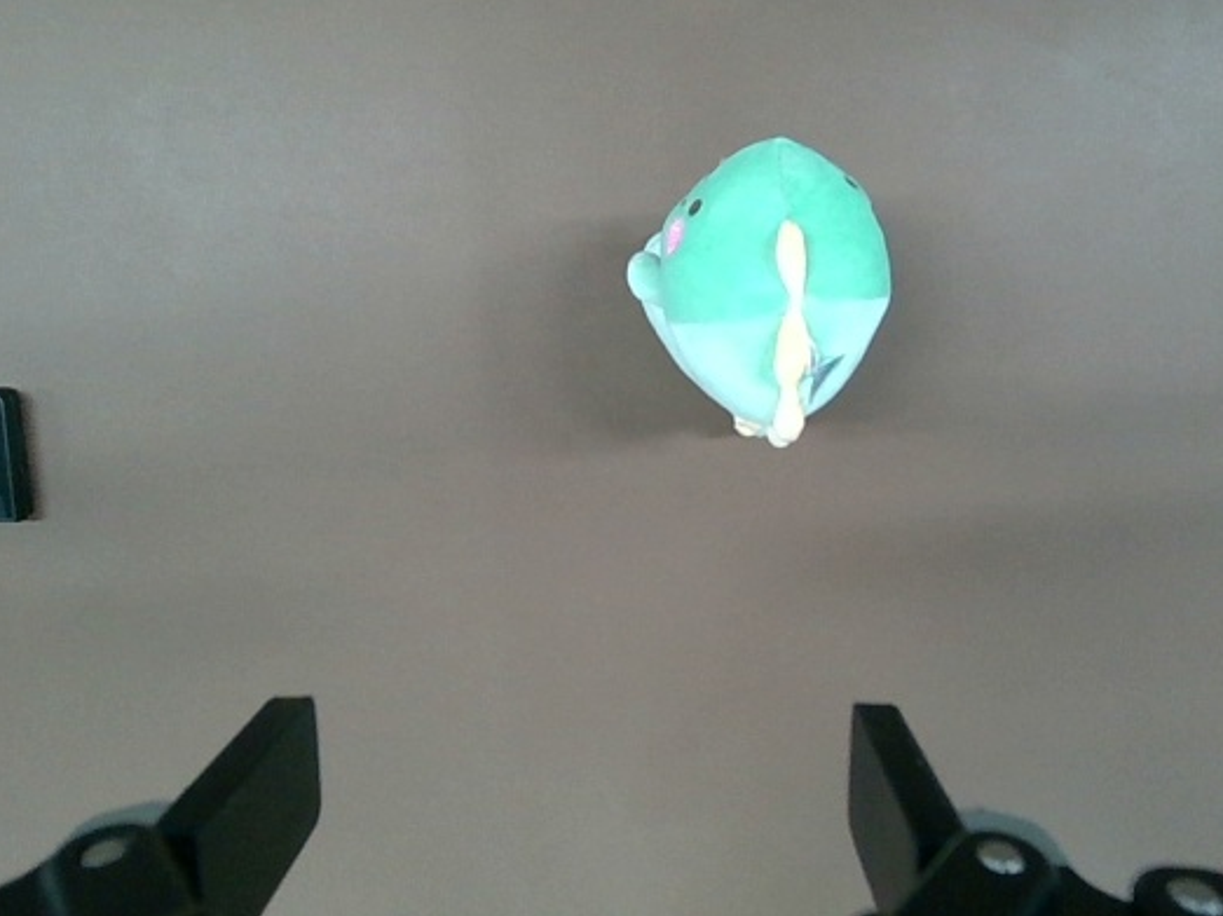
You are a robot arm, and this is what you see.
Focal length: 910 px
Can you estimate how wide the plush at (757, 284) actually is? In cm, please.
11.2 cm.
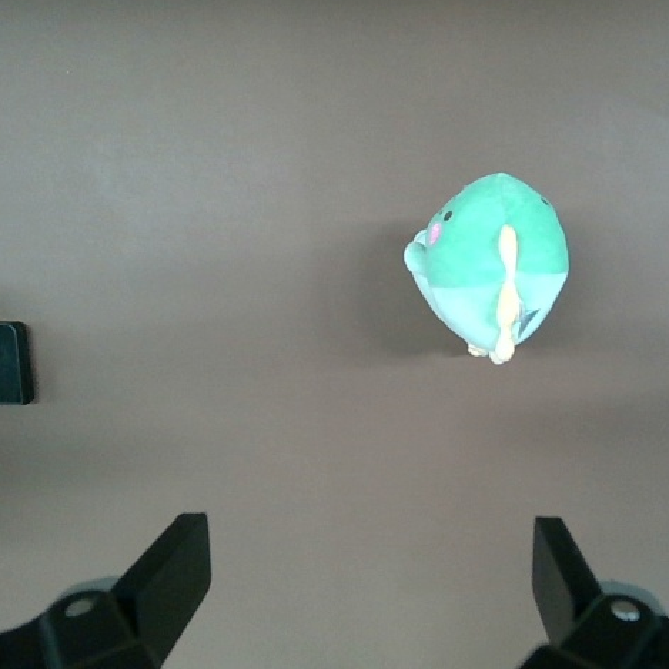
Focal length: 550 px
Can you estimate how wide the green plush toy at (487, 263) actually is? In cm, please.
11.3 cm.
